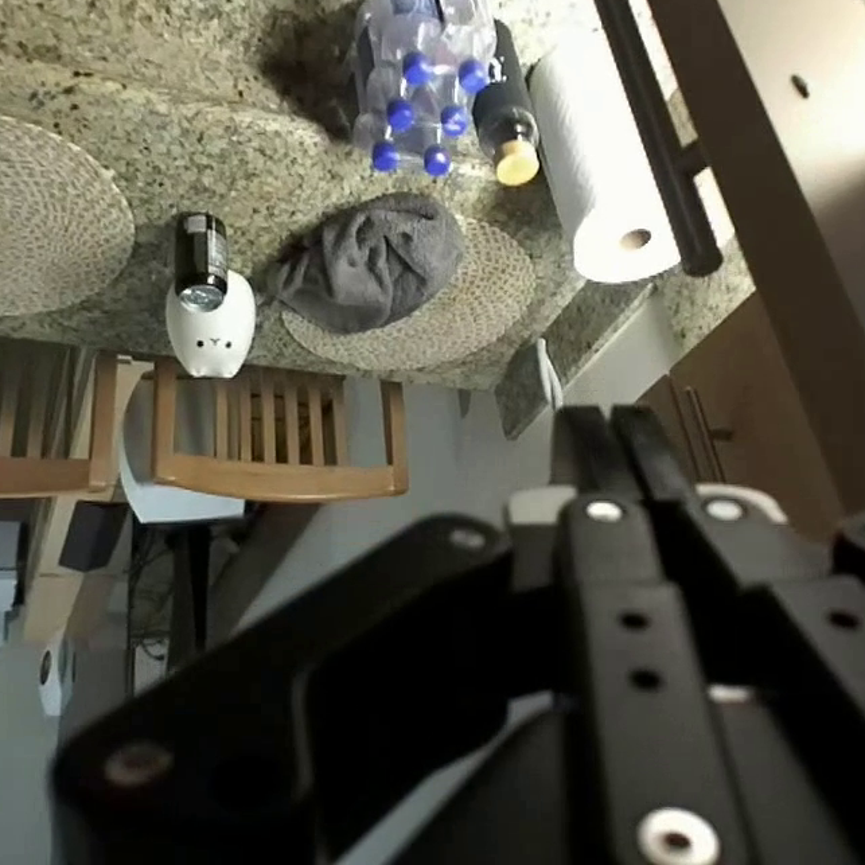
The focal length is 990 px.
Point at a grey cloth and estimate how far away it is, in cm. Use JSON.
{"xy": [374, 264], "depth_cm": 130.4}
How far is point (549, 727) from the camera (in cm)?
9.4
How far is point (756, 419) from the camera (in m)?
0.732
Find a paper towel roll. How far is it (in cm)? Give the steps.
Pixel: (603, 167)
Endpoints: (561, 42), (633, 282)
Size in pixels = √((633 - 561)² + (282 - 42)²) = 251 px
Real size ≈ 31.7 cm
Depth = focal length · real size / size in pixels = 990 · 31.7 / 251 = 125.0 cm
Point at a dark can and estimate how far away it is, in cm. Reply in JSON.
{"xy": [202, 252], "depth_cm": 123.9}
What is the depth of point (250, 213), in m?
1.278
